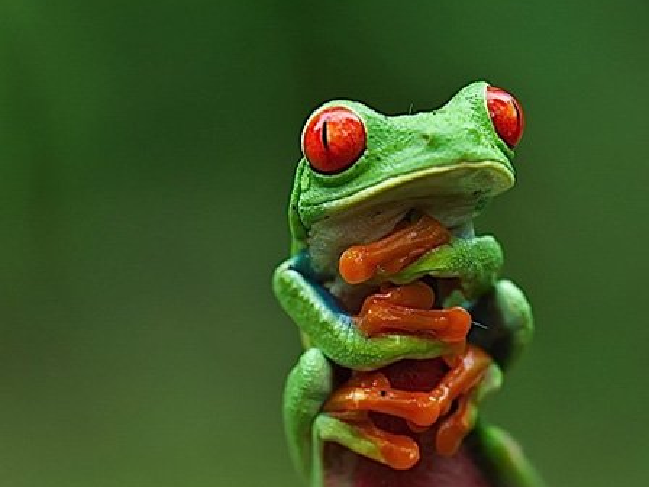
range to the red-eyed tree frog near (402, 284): 20.1 centimetres
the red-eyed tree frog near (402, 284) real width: 2.1 centimetres
